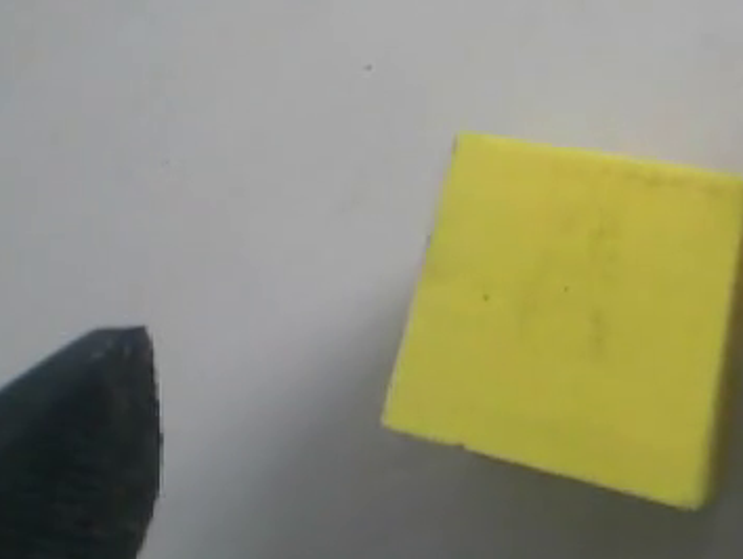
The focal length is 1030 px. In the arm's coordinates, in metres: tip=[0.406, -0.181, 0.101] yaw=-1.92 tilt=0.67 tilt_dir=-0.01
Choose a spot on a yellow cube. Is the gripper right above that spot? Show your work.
Yellow cube: at (576, 326)
Going straight down, the gripper lands at: (617, 411)
Error right in the picture ≈ -0.008 m
Error up in the picture ≈ 0.015 m
Picture right, in the arm's axes = (cos(yaw), sin(yaw)) = (cos(-1.92), sin(-1.92)) = (-0.342, -0.940)
Picture up, in the arm's axes = (-sin(yaw), cos(yaw)) = (0.940, -0.342)
Move = error right × picture right + error up × picture up = -0.008 × (-0.342, -0.940) + 0.015 × (0.940, -0.342) = (0.017, 0.002) m
New position = tip + move = (0.406, -0.181) + (0.017, 0.002) = (0.423, -0.179) m
Distance to move = √(0.017² + 0.002²) = 0.017 m
Lined up (within 0.02 m)? 0.017 < 0.02, so yes
